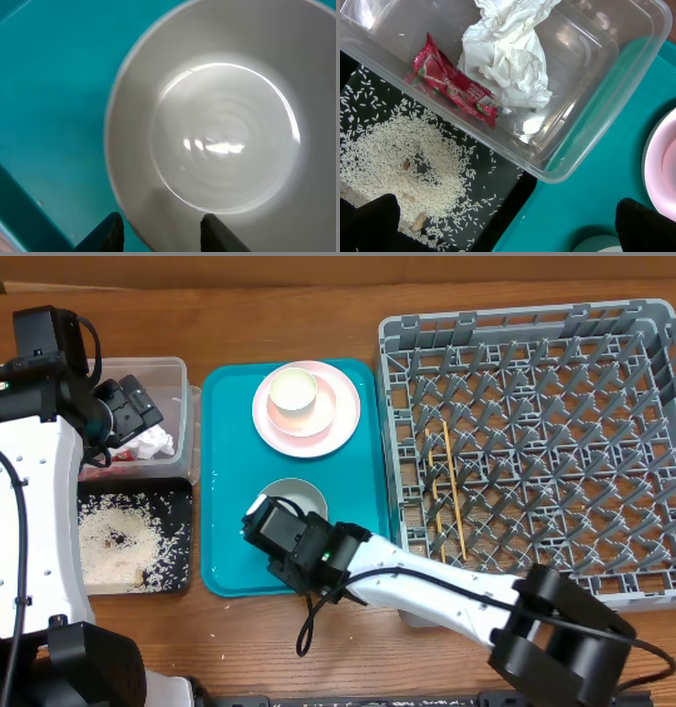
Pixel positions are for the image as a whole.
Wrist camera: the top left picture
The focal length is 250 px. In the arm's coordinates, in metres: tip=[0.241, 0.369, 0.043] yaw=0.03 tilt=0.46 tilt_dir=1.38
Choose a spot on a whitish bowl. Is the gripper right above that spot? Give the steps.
Whitish bowl: pixel (225, 144)
Going straight down, the gripper lands at: (154, 205)
Offset right in the picture ≈ 0.038 m
Offset up in the picture ≈ 0.031 m
Picture right, in the arm's axes = (cos(yaw), sin(yaw)) = (cos(0.03), sin(0.03)) = (1.000, 0.030)
Picture up, in the arm's axes = (-sin(yaw), cos(yaw)) = (-0.030, 1.000)
Move = offset right × picture right + offset up × picture up = 0.038 × (1.000, 0.030) + 0.031 × (-0.030, 1.000) = (0.037, 0.032) m
Target = tip + move = (0.241, 0.369) + (0.037, 0.032) = (0.278, 0.401) m
Length of the move = √(0.037² + 0.032²) = 0.049 m
Lined up (within 0.02 m)? 0.049 ≥ 0.02, so no
